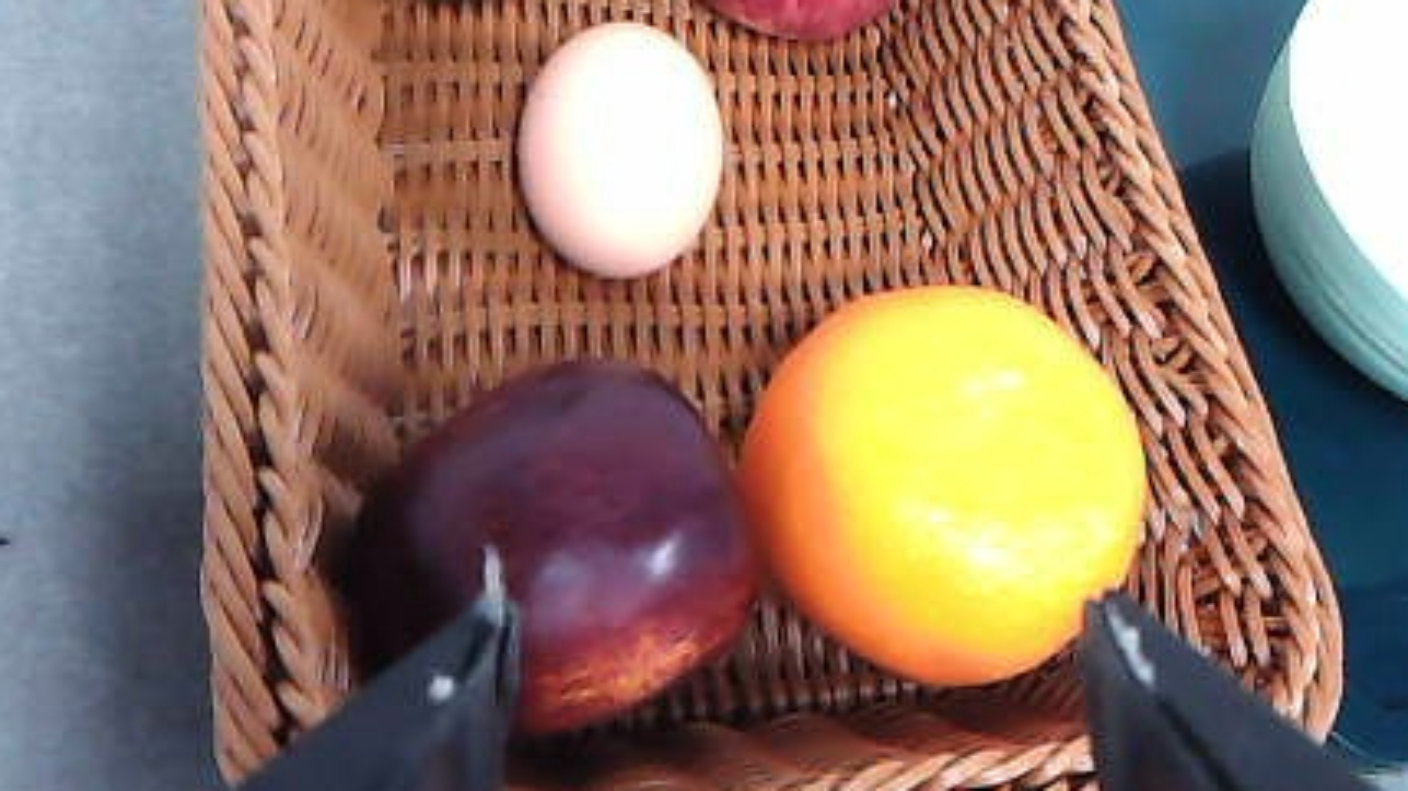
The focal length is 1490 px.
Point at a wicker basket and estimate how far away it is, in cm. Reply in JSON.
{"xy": [973, 139], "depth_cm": 36.4}
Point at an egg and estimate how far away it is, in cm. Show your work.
Pixel: (621, 146)
Edges: (620, 24), (620, 277)
Span in pixels = 277 - 24 = 253 px
True span: about 5.5 cm
Distance from the camera = focal length * true span / span in pixels = 1490 * 5.5 / 253 = 32.4 cm
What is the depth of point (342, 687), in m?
0.234
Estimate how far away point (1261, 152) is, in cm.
38.1
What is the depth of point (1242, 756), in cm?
9.7
